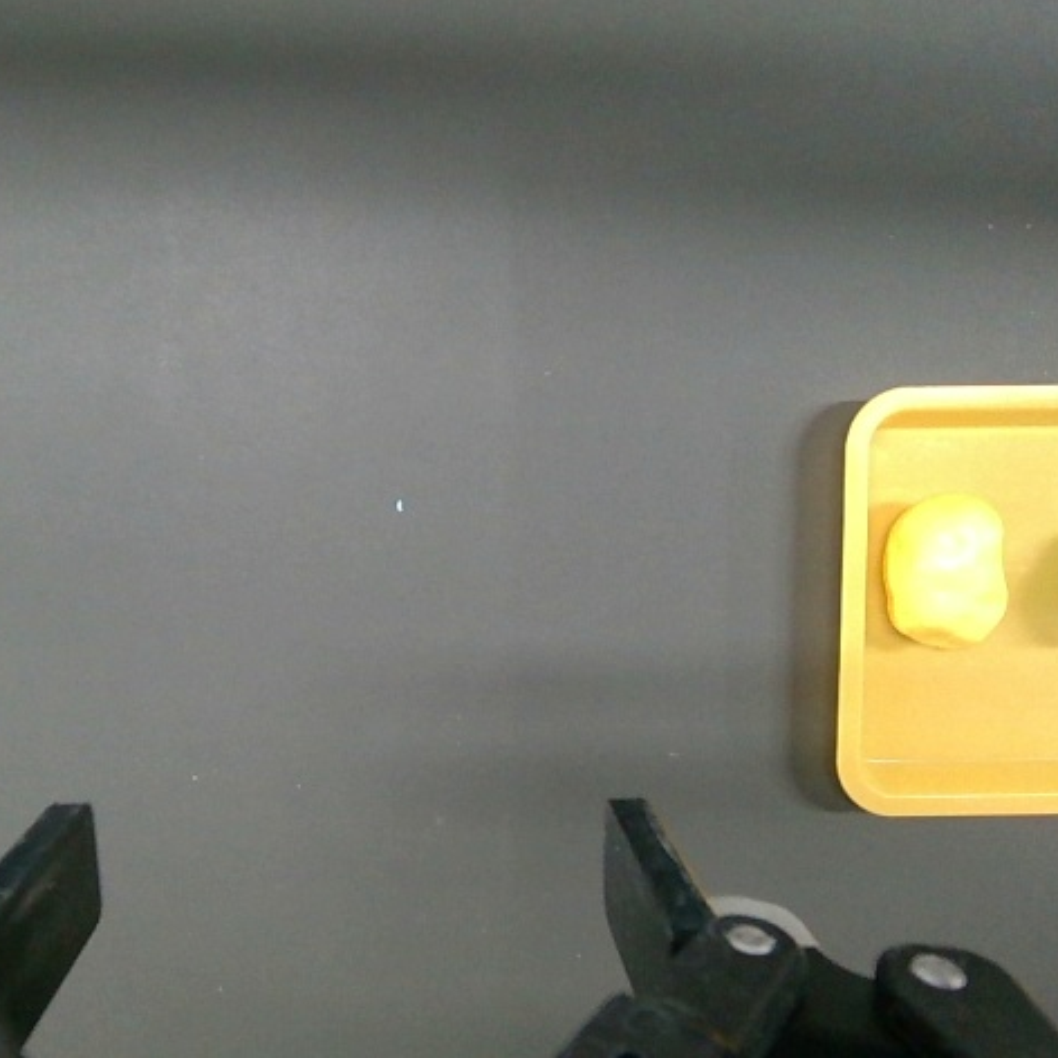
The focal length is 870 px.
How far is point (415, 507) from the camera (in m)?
0.549
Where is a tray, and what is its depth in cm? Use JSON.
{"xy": [1000, 727], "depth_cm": 55.9}
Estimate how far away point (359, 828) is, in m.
0.566
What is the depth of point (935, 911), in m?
0.572
